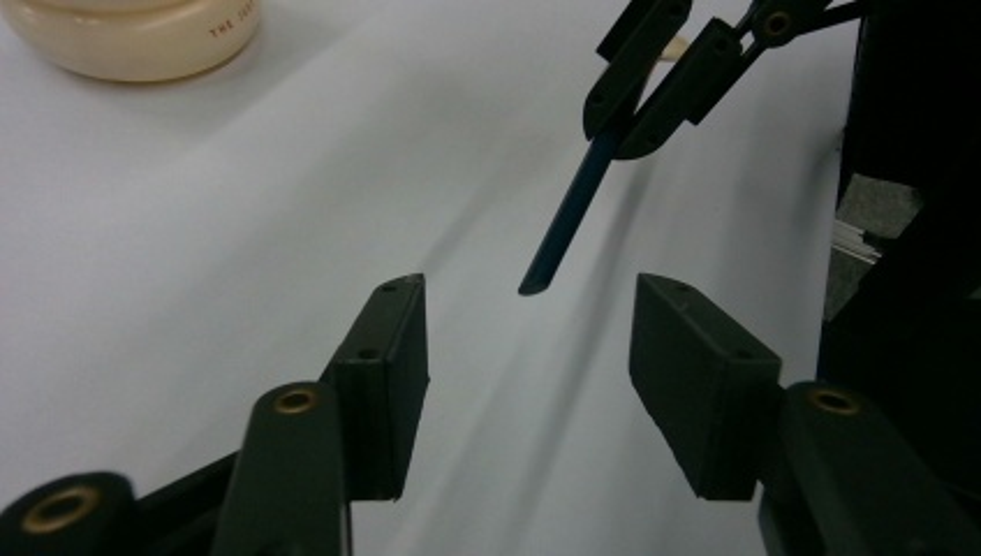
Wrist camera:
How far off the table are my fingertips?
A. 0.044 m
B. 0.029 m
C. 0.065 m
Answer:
C
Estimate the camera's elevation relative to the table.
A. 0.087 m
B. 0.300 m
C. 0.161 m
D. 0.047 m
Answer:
C
